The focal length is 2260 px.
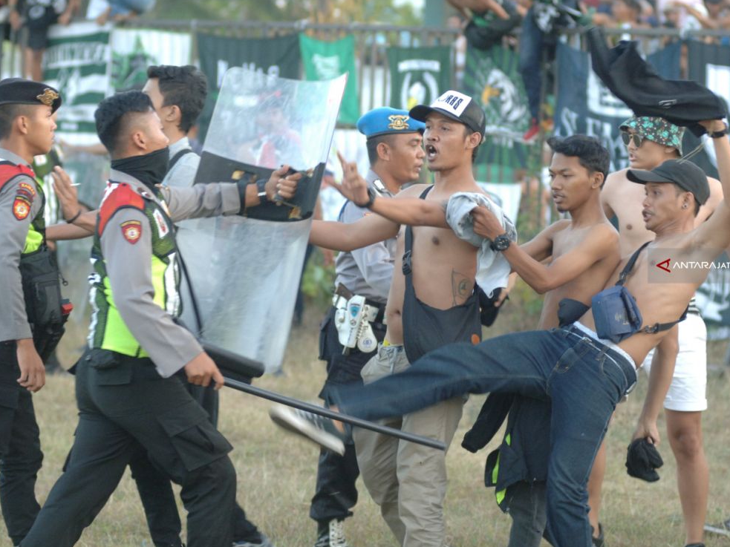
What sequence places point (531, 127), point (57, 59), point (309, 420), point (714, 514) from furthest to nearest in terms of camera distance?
point (57, 59) → point (531, 127) → point (714, 514) → point (309, 420)

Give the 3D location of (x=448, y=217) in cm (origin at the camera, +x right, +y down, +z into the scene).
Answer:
(33, -22, 891)

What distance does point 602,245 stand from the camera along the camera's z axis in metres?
9.41

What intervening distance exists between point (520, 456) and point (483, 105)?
454 inches

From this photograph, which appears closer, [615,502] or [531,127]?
[615,502]

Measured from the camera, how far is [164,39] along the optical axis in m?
23.1

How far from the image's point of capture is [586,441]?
8804mm

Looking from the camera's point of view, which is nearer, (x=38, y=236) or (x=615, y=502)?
(x=38, y=236)

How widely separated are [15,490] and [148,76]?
215cm

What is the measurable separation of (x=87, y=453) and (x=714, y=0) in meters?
18.5

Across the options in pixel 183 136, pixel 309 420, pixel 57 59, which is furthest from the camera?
pixel 57 59

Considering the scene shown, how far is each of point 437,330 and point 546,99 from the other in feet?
35.8

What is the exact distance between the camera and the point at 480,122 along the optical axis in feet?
31.1

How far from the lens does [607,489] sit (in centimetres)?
1365

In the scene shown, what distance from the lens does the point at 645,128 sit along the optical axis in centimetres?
1083

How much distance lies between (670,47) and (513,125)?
2187mm

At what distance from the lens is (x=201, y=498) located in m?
8.60

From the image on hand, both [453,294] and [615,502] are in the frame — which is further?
[615,502]

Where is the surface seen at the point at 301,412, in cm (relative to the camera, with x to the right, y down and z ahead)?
(-24, 53, 862)

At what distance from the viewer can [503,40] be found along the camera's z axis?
20.4 m

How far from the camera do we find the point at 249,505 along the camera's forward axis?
491 inches

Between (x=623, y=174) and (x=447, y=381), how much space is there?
308 centimetres

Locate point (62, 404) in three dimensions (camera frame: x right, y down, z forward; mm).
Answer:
(-2267, 980, 16989)
